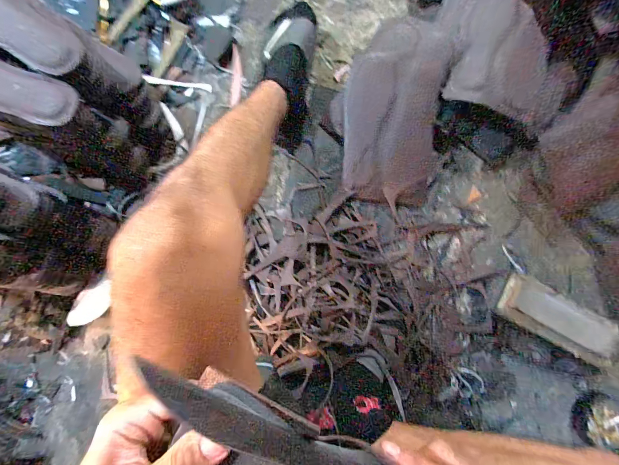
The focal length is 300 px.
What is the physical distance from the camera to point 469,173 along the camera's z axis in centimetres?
60.1

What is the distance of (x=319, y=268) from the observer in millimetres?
521

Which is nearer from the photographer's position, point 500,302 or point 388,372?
point 388,372

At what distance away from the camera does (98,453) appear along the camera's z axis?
174 millimetres

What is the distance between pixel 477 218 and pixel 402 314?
9.95 inches

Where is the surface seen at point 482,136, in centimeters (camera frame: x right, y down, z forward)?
(34.7, -19.1, 59.1)

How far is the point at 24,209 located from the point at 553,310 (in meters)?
0.90

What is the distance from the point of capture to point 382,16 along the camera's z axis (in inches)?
24.74

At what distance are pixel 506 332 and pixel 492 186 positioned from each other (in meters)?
0.28

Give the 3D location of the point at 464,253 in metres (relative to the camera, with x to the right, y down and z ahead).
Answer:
(0.300, 0.040, 0.573)

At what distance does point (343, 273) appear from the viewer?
528 millimetres

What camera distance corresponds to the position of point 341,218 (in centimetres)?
55.0

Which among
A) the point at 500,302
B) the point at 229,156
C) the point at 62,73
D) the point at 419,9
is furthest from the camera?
the point at 419,9

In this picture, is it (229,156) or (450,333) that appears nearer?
(229,156)

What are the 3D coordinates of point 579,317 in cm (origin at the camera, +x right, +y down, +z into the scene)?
(50.1, 15.7, 55.0)

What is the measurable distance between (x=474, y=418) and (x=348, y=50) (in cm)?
74.5

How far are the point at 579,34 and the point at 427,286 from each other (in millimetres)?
541

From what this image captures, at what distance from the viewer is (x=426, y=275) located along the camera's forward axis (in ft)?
1.85

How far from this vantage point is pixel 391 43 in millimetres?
568

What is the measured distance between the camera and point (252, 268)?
529 mm

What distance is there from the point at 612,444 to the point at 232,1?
43.76 inches

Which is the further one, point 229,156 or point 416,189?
point 416,189

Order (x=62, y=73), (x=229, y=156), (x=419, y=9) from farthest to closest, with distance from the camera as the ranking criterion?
(x=419, y=9) > (x=62, y=73) > (x=229, y=156)
